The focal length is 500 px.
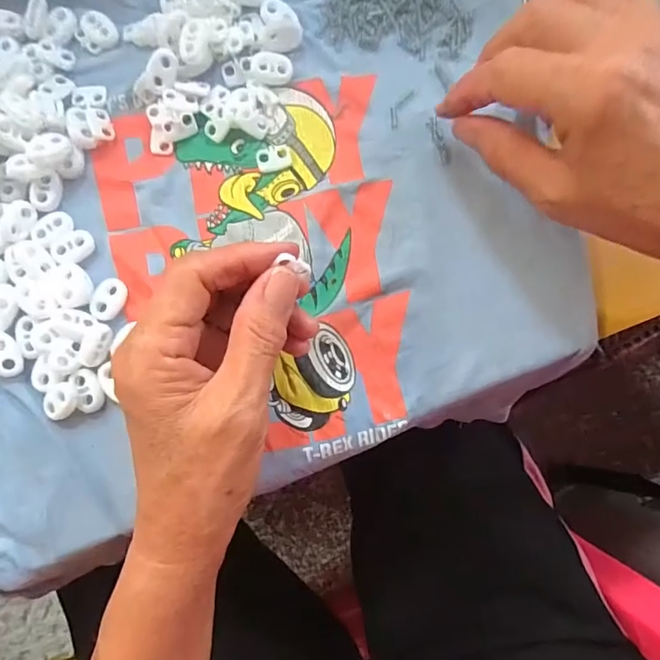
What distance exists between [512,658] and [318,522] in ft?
1.45

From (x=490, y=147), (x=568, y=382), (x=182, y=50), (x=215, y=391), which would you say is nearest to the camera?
(x=215, y=391)

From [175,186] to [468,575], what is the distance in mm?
342

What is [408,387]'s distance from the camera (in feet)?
0.86

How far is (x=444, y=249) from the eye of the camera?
0.27 metres

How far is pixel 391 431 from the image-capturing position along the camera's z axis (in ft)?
0.85

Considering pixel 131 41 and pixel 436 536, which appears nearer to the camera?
pixel 131 41

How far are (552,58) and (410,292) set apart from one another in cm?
11.7

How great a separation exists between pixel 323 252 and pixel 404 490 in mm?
226

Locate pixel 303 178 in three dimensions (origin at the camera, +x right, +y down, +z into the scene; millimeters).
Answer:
(-15, -82, 277)

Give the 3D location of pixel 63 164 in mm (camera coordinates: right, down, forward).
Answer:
(-141, -87, 267)

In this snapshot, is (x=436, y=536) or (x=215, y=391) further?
(x=436, y=536)

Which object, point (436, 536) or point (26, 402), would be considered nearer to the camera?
point (26, 402)

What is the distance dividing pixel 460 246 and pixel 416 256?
25mm

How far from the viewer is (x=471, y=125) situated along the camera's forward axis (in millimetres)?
249

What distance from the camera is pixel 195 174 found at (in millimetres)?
276

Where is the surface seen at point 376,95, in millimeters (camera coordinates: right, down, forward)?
(26, -130, 286)

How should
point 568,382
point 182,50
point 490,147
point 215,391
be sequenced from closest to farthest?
point 215,391, point 490,147, point 182,50, point 568,382

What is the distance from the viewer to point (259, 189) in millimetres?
276

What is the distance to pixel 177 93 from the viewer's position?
0.903 feet

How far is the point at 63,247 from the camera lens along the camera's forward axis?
0.26 m

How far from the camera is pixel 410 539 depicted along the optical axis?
15.48 inches

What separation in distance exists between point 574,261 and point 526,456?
0.722 feet
